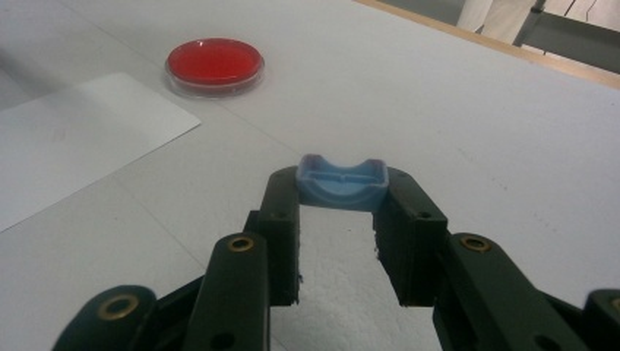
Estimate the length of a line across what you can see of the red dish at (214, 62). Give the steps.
Physical size ≈ 7.4 cm
Opposite edges: (167, 66), (262, 66)
Apparent size = 262 - 167 = 95 px
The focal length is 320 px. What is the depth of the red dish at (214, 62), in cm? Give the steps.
Distance = focal length · physical size / apparent size = 320 · 7.4 / 95 = 24.9 cm
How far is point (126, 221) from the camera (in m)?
0.163
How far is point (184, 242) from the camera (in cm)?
15.8
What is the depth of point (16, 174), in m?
0.179
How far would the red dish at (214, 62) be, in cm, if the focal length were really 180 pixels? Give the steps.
Distance = focal length · physical size / apparent size = 180 · 7.4 / 95 = 14.0 cm
